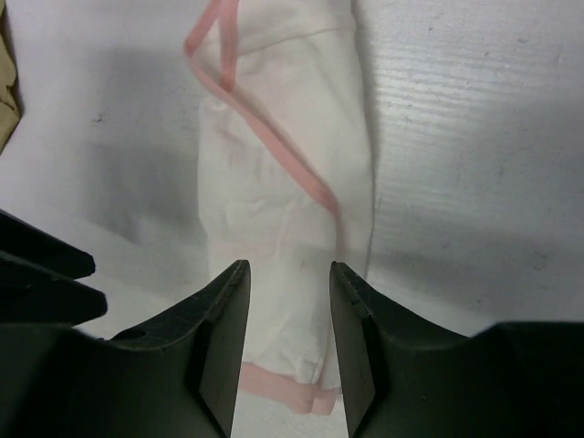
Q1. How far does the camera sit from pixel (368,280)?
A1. 18.6cm

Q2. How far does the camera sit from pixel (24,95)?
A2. 29.6cm

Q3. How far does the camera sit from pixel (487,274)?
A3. 15.8cm

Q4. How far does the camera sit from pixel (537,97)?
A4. 13.7cm

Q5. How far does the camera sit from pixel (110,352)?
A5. 4.2cm

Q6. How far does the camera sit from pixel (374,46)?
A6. 16.1cm

